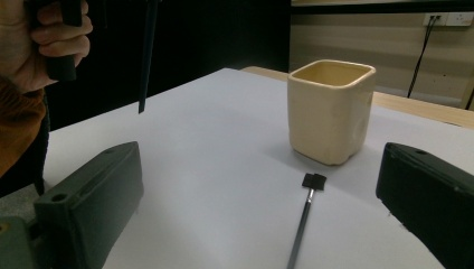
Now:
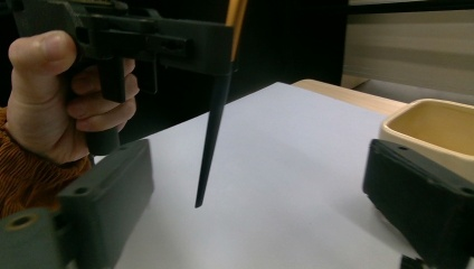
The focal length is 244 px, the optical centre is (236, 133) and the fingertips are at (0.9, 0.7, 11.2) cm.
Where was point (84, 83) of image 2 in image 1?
[48, 14]
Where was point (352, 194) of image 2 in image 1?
[280, 142]
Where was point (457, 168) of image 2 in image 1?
[330, 96]
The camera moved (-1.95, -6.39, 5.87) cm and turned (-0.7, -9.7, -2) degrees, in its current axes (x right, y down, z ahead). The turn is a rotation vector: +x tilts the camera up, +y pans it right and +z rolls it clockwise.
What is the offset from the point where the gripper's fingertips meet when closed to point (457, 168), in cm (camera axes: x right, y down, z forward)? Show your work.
In image 1: (330, 96)
Lens distortion: small
Without the rotation = (330, 96) rotated by (0.7, 9.7, 2) degrees = (383, 94)
Shift in x = 383 − 457 = -74 px
Pixels from centre = 383 − 236 = 147 px
Depth = (focal length × move right − pixels from centre × move ahead) ÷ shift = (244 × (-1.95) − 147 × 5.87) ÷ (-74) = (-475.8 − 862.89) ÷ (-74) = -1338.69 ÷ (-74) = 18.1 cm
Right of the camera ≈ 16.6 cm
Down from the camera ≈ 2.6 cm
From the fingertips = (right, down, depth) − fingertips = (16.6, 2.6, 18.1) − (0.9, 0.7, 11.2) = (15.7, 1.9, 6.9) cm
Would the fingertips close on that exact spot? no
